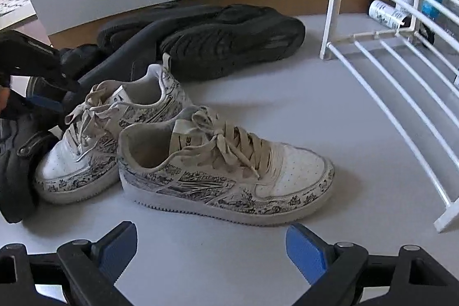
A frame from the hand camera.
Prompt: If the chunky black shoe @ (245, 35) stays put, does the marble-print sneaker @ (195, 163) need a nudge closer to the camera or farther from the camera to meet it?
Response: farther

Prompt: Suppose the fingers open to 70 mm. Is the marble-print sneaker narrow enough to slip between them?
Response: no

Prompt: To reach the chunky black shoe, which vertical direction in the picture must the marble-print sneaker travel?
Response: up

